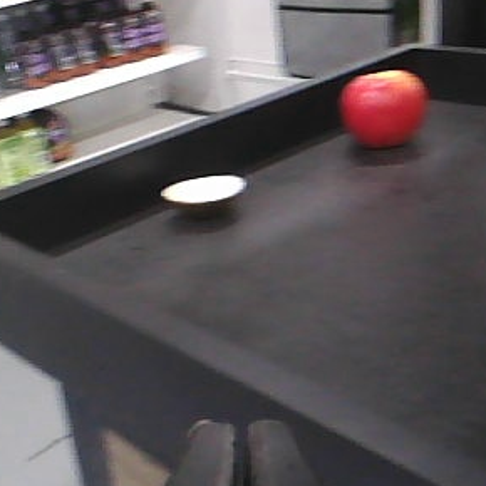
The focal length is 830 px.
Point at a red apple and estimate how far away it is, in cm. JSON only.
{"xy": [382, 103], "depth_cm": 96.6}
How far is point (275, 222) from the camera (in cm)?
85.1
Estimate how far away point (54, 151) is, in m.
2.80
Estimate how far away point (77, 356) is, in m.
0.64
